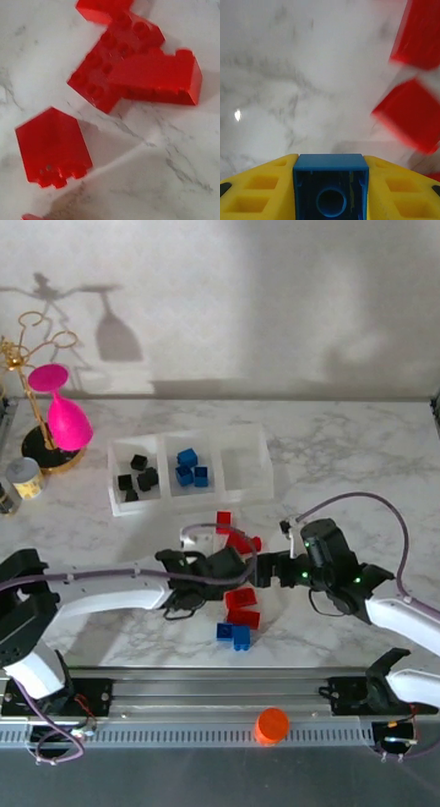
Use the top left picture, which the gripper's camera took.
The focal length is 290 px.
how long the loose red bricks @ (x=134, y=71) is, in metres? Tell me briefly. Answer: 0.051 metres end to end.
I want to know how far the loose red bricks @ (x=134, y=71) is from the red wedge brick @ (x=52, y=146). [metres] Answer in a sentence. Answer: My estimate is 0.065 metres.
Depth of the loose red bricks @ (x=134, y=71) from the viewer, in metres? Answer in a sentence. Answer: Its depth is about 0.160 metres.
